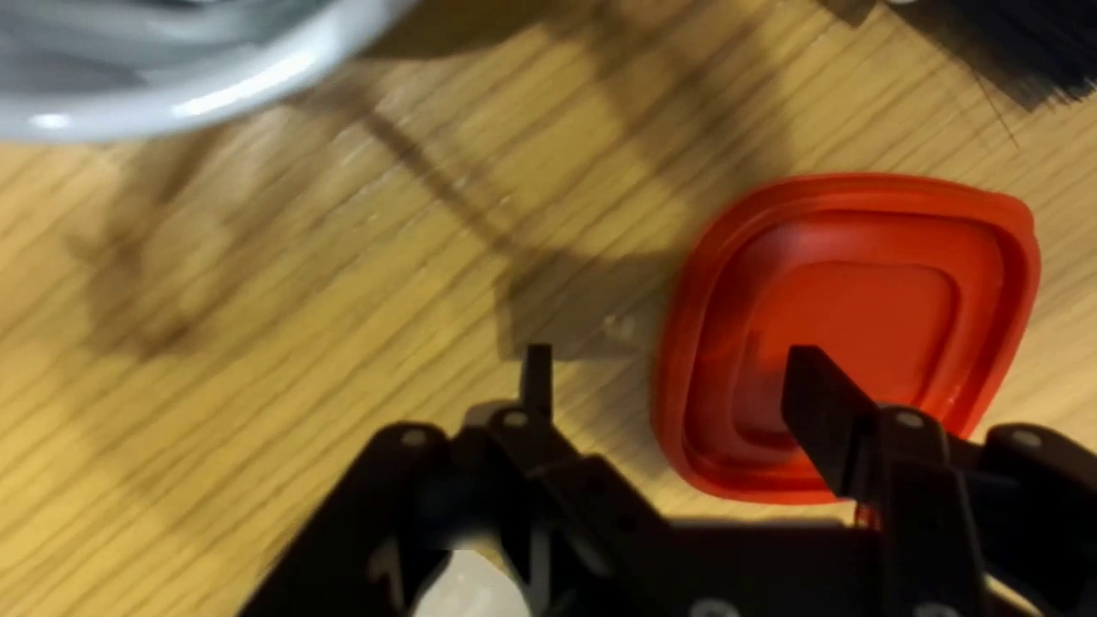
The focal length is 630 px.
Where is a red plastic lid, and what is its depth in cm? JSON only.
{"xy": [866, 318], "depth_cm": 19.8}
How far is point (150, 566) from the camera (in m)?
0.211
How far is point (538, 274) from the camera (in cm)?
18.0
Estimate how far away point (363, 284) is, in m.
0.175
